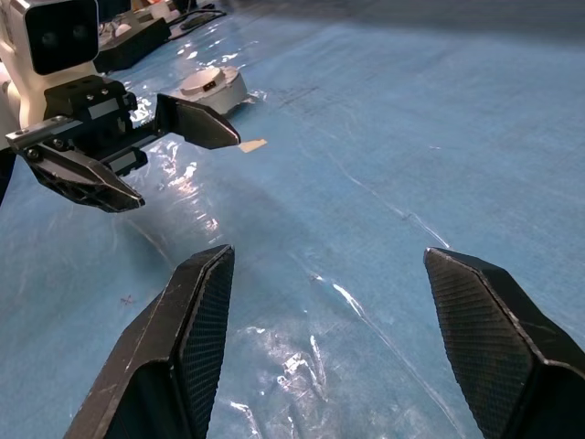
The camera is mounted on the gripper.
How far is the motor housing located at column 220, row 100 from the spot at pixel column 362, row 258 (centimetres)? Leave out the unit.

28.0

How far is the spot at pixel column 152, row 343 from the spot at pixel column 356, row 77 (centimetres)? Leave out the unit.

38.8

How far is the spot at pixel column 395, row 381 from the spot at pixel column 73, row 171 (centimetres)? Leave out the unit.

18.2

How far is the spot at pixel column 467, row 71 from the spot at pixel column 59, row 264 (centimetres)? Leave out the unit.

39.6

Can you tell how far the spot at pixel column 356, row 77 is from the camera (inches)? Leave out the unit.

15.4

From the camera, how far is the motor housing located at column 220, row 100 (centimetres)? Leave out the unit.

40.5

